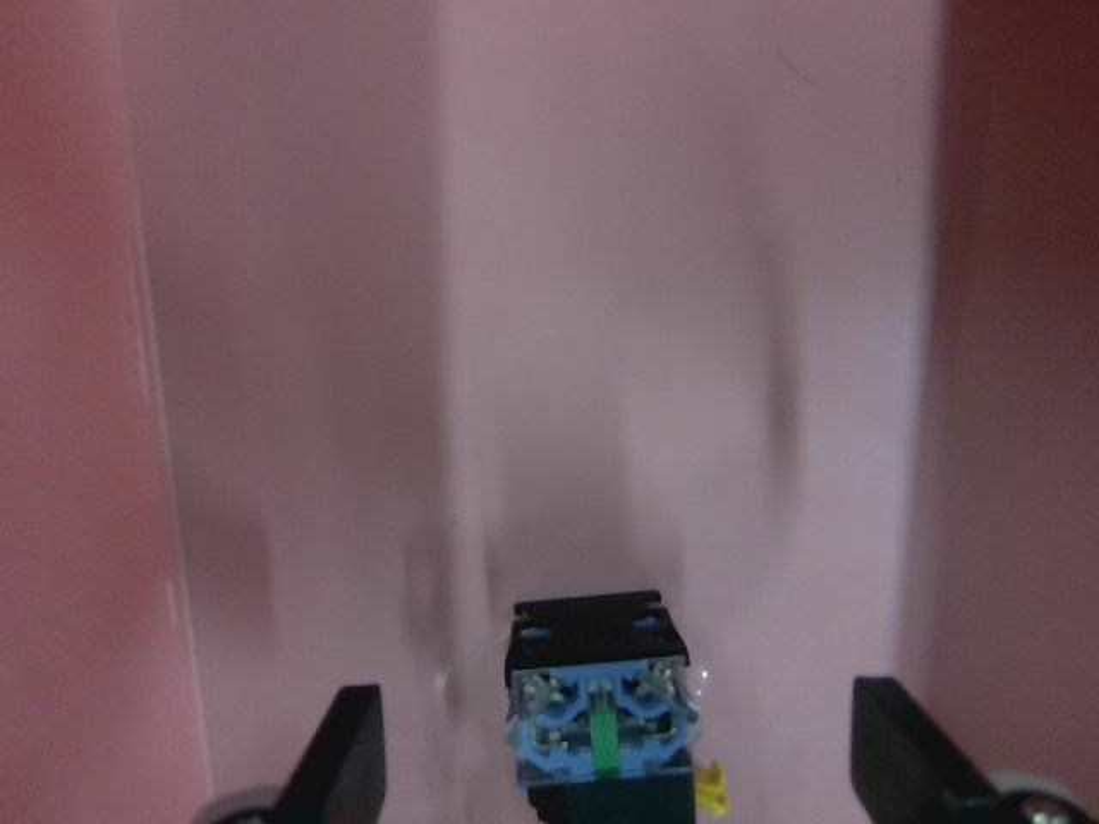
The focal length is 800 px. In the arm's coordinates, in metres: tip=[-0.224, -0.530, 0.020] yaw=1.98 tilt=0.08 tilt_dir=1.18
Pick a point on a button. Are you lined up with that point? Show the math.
Button: pixel (600, 721)
Where the gripper would land: (612, 701)
Error right in the picture ~ -0.005 m
Error up in the picture ~ 0.002 m
Picture right, in the arm's axes = (cos(yaw), sin(yaw)) = (cos(1.98), sin(1.98)) = (-0.398, 0.917)
Picture up, in the arm's axes = (-sin(yaw), cos(yaw)) = (-0.917, -0.398)
Move = error right * picture right + error up * picture up = -0.005 * (-0.398, 0.917) + 0.002 * (-0.917, -0.398) = (0.000, -0.005) m
Goal = tip + move = (-0.224, -0.530) + (0.000, -0.005) = (-0.224, -0.535) m
Length of the move = sqrt(0.000**2 + (-0.005)**2) = 0.005 m
Lined up (within 0.02 m)? 0.005 < 0.02, so yes
